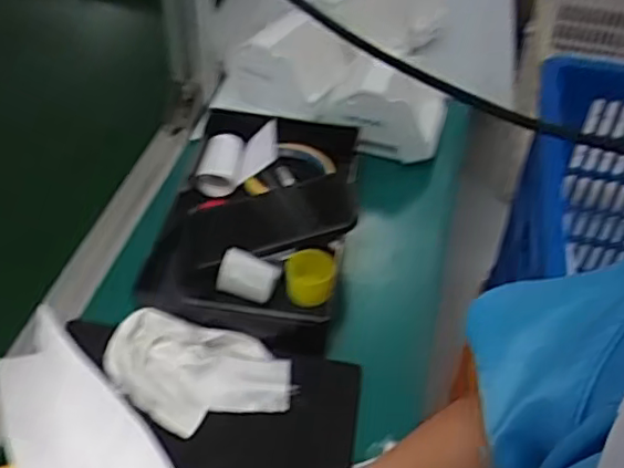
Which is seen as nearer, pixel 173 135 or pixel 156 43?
pixel 173 135

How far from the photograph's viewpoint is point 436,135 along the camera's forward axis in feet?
2.426

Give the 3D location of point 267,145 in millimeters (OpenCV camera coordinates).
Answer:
(-47, -94, 730)

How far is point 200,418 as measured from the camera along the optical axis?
0.524 metres

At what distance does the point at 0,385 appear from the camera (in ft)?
1.717

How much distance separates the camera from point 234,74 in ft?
2.558

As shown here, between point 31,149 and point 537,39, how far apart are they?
127.4 centimetres

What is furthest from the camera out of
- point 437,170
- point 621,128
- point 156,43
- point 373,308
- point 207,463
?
point 156,43

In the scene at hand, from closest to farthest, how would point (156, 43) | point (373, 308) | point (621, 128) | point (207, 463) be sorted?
point (207, 463) → point (373, 308) → point (621, 128) → point (156, 43)

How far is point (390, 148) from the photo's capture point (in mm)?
752

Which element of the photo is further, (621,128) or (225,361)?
(621,128)

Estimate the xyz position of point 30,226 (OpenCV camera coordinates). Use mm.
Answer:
(-534, -15, 1310)

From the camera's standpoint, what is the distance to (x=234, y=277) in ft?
1.939

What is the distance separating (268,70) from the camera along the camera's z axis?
0.763 metres

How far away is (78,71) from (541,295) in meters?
0.996

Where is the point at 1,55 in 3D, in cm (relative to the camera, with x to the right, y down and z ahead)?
(-51.6, -29.6, 114.8)

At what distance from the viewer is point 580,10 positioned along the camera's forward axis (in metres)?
1.838

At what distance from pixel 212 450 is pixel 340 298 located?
0.200 m

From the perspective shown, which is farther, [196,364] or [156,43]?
[156,43]

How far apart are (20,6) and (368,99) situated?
2.071 feet

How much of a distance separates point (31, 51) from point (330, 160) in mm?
659

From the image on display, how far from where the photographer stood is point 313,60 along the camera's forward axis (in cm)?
76.2

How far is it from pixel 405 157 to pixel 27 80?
74.7 centimetres
